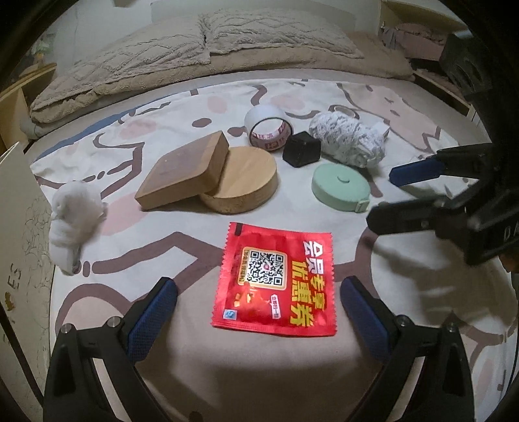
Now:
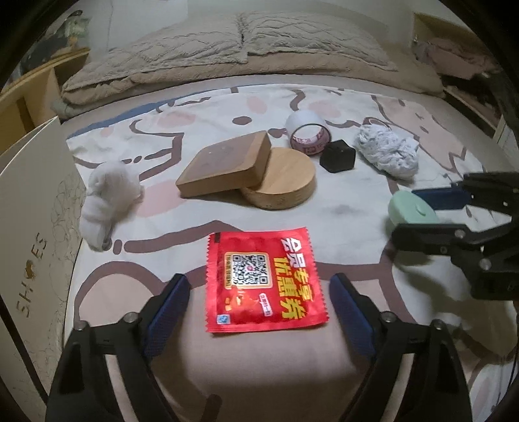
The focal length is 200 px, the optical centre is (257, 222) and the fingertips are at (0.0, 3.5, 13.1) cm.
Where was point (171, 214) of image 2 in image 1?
[134, 230]
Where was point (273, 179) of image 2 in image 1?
[231, 181]
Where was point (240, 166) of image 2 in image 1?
[195, 171]
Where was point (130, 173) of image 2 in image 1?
[91, 191]
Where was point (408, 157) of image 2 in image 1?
[373, 144]
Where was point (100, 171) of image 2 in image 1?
[60, 194]
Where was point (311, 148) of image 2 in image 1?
[273, 143]
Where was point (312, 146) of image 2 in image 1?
[274, 141]
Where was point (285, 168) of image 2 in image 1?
[244, 168]
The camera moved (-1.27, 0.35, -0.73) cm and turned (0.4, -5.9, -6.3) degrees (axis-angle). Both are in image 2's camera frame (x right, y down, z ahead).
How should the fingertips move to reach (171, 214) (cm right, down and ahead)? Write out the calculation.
Same point in image 1: (134, 230)
Lens distortion: too large to triangulate
Depth ~ 14.7 cm
Right of the camera ~ -6.8 cm
Down from the camera ~ -0.6 cm
Offset = (right, down, depth) - fingertips = (-6.8, -0.6, 14.7) - (0.0, 3.5, 13.1) = (-6.8, -4.1, 1.6) cm
Between the fingers? no
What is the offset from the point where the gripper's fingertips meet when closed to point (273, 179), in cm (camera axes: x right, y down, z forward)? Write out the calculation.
Same point in image 1: (231, 181)
Lens distortion: small
With the camera's turn undone = (231, 181) rotated by (-0.4, 5.9, 6.3) degrees = (256, 181)
Disparity in x = 256 - 273 = -17 px
Pixels from centre = 256 - 257 = -1 px
Depth = (focal length * move right - pixels from centre * move ahead) / disparity = (200 * (-1.27) - (-1) * (-0.73)) / (-17) = (-254 - 0.73) / (-17) = -254.73 / (-17) = 15.0 cm
Right of the camera = (x - centre x) * depth / focal length = (273 - 257) * 15.0 / 200 = 1.2 cm
Down from the camera = (y - centre y) * depth / focal length = (179 - 222) * 15.0 / 200 = -3.2 cm
Offset = (right, down, depth) - fingertips = (1.2, -3.2, 15.0) - (0.0, 3.5, 13.1) = (1.2, -6.7, 1.9) cm
Between the fingers? no
